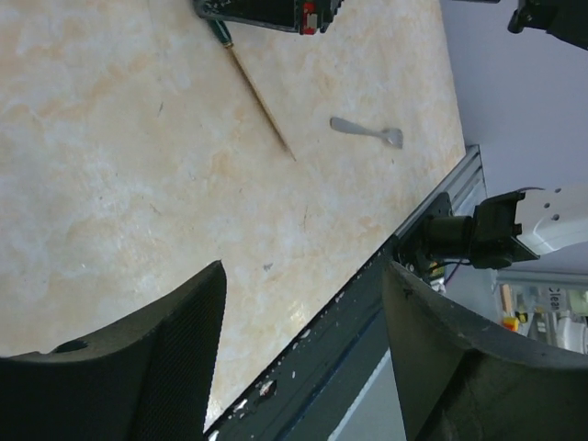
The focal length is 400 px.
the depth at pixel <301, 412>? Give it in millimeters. I'd estimate 380mm.
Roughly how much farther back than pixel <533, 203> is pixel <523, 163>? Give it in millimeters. It's 295mm farther away.
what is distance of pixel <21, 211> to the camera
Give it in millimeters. Around 216mm.
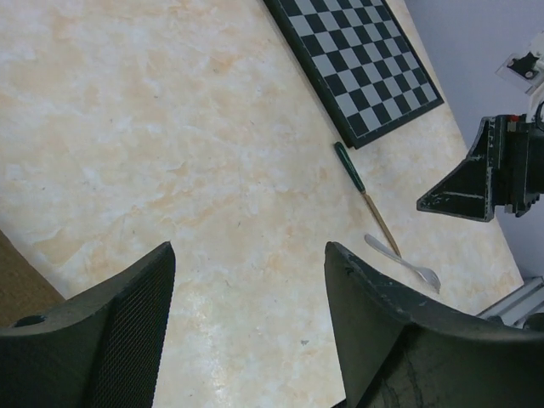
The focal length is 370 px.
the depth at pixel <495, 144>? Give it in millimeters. I'd estimate 354mm.
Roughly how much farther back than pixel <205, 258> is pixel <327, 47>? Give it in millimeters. It's 202mm farther away.
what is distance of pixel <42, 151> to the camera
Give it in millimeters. Around 335mm.
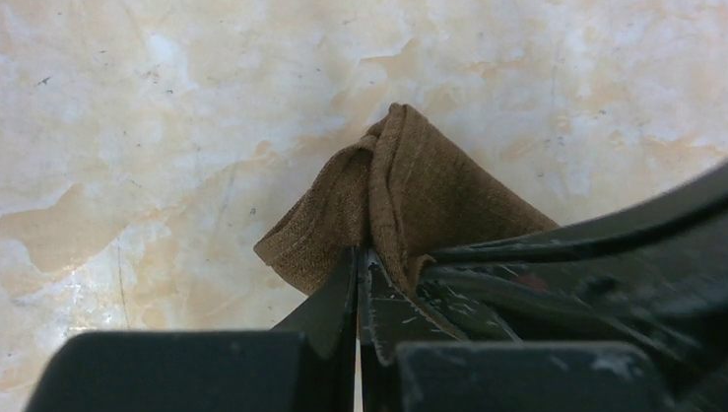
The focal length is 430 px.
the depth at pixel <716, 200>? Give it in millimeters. I'd estimate 85mm.
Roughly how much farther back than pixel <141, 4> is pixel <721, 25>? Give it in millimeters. It's 58mm farther away.
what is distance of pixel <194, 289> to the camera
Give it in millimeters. Around 162mm.
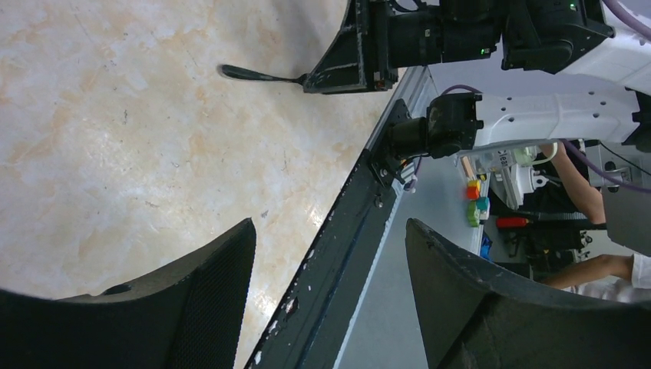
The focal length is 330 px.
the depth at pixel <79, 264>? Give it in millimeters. I'd estimate 219mm.
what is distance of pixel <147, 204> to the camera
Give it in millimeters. Around 258mm.
